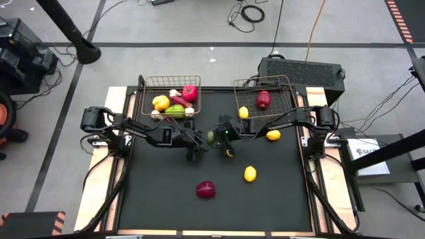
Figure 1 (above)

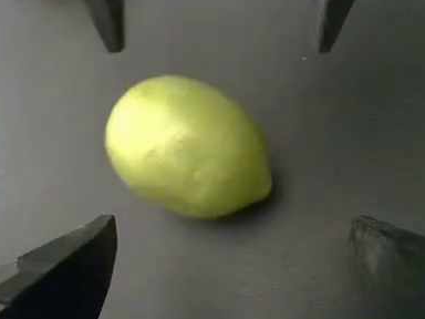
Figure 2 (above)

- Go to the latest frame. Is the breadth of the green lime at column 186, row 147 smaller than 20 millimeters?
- no
